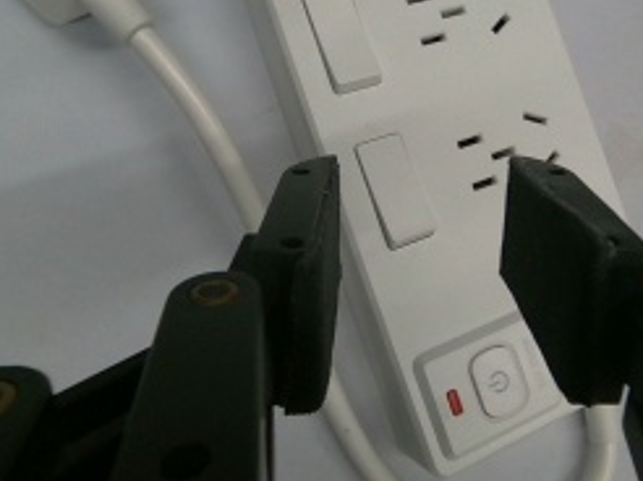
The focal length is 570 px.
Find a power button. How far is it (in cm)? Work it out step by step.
Position in the image: (492, 367)
Endpoints: (489, 351), (510, 413)
Apparent size = √((510 - 489)² + (413 - 351)²) = 65 px
Physical size ≈ 1.8 cm
Depth = focal length × physical size / apparent size = 570 × 1.8 / 65 = 15.8 cm
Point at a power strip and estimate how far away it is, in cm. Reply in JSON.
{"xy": [419, 69], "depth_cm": 16.0}
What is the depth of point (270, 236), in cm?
8.2
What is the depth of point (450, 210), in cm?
15.7
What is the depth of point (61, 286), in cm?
15.0
